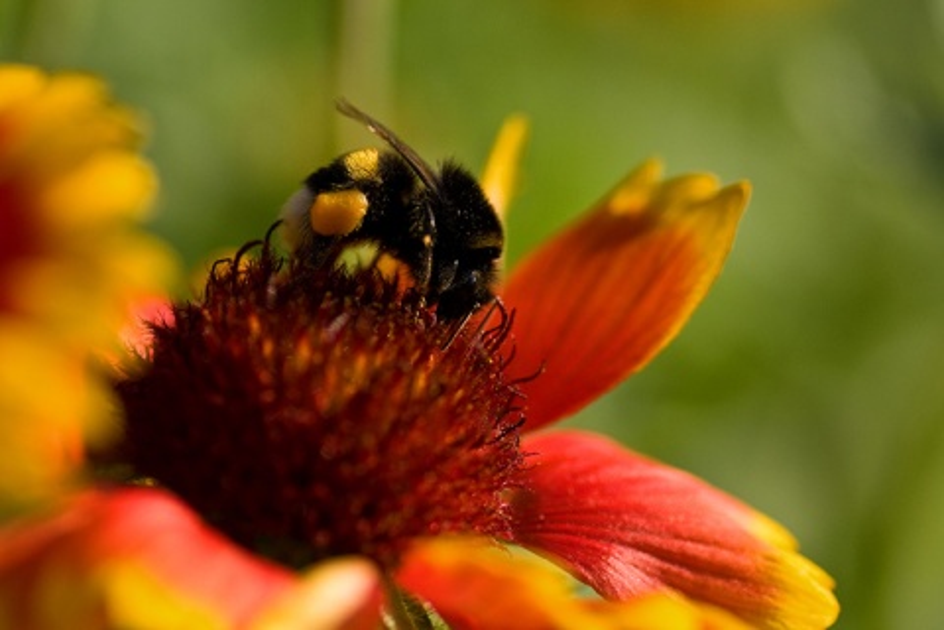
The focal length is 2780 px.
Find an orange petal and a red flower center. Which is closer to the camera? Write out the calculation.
Orange petal: pixel (616, 286), depth ≈ 19.5 cm
Red flower center: pixel (325, 414), depth ≈ 16.8 cm
Comparison: 16.8 < 19.5
Closer to the camera: red flower center
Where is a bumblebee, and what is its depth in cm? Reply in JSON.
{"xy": [402, 219], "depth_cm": 17.9}
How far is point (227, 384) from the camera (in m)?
0.17
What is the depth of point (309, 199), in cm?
17.9
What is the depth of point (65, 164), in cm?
14.4
